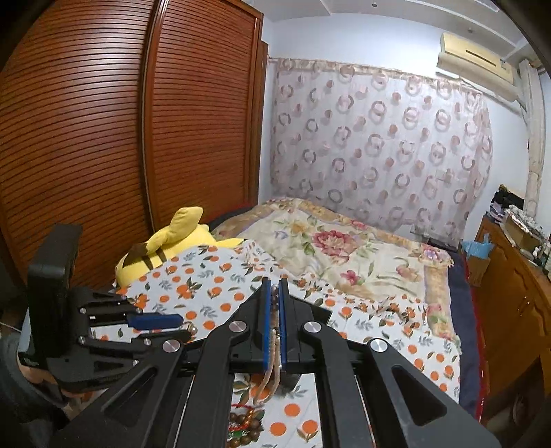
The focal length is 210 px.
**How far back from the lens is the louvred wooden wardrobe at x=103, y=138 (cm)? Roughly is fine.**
55 cm

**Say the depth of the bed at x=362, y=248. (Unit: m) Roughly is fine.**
1.12 m

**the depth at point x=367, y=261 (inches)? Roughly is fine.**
40 in

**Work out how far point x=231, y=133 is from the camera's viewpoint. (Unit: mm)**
1127 mm

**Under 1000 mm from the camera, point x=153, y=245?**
yes

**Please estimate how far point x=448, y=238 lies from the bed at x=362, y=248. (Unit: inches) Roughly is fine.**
51 in

